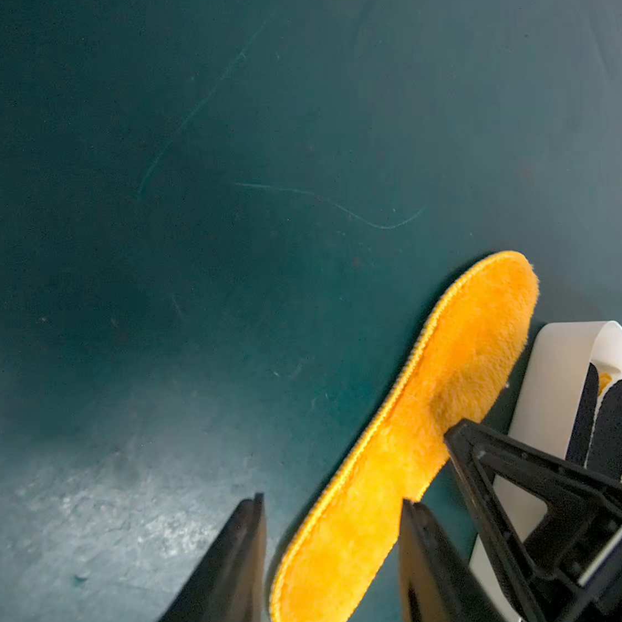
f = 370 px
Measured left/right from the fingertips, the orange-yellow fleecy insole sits 8.3 centimeters to the right.
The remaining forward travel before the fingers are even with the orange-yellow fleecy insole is 13.3 centimeters.
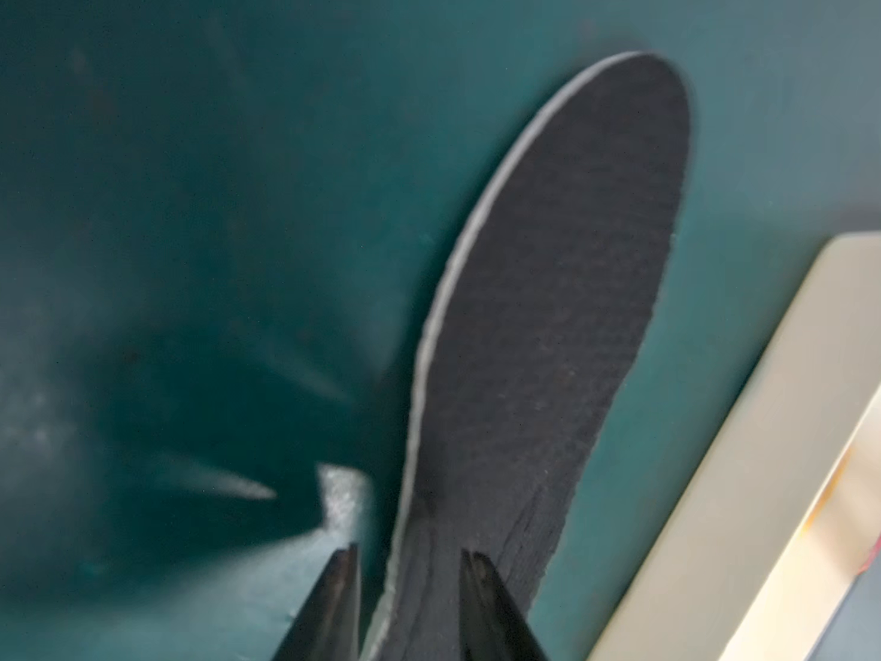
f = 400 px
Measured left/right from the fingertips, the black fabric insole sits 3.6 centimeters to the right.
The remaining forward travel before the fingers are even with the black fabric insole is 3.6 centimeters.
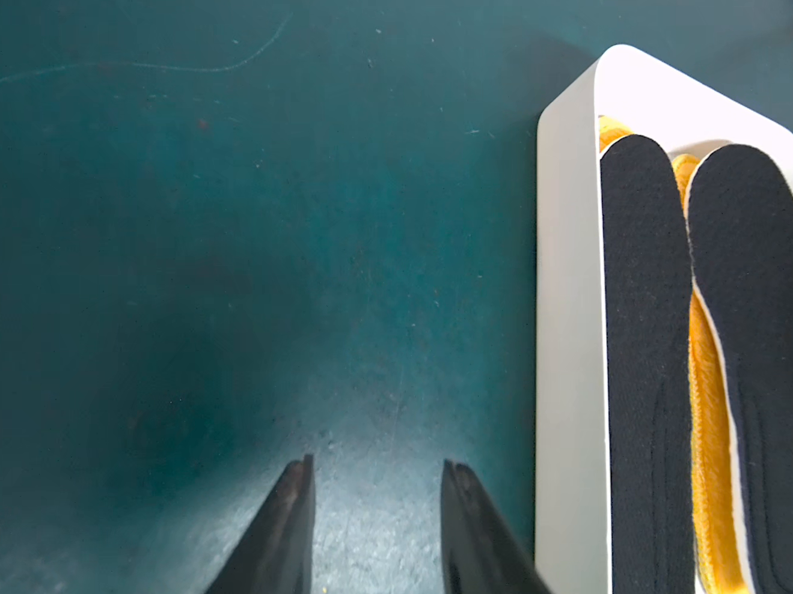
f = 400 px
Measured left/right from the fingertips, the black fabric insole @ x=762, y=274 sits 20.7 centimeters to the right.
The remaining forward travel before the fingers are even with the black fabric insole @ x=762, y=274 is 13.1 centimeters.
